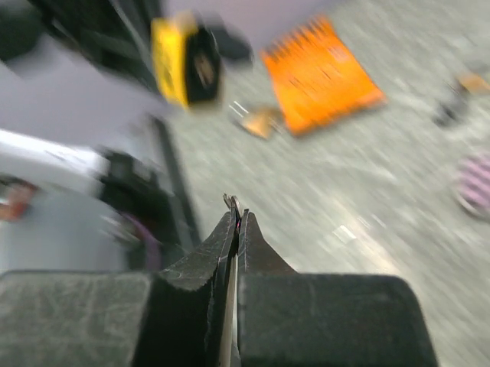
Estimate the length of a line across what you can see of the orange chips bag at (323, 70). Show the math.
True size ≈ 16.3 cm
Edges: (275, 90), (354, 58)
Size in pixels = √((354 - 275)² + (90 - 58)²) = 85 px
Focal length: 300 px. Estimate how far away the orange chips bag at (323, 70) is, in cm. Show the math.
Distance = focal length × true size / size in pixels = 300 × 16.3 / 85 = 57.5 cm
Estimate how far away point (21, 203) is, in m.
0.865
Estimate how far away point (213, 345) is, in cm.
6.7
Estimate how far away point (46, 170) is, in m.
0.452
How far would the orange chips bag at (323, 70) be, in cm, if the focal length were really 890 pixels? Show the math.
Distance = focal length × true size / size in pixels = 890 × 16.3 / 85 = 170.7 cm
